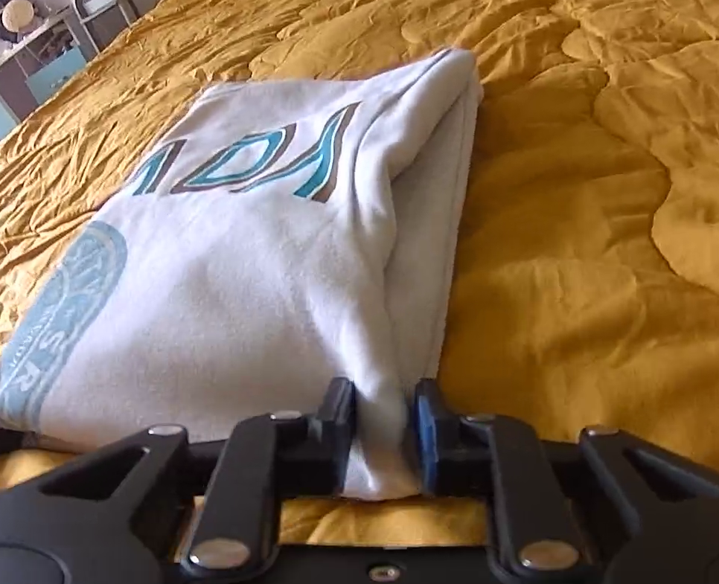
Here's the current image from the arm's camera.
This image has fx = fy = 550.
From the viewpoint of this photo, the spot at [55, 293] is 237mm away.
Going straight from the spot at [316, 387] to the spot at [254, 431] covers 60mm.
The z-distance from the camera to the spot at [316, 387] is 150mm.
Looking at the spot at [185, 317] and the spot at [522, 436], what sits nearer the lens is the spot at [522, 436].
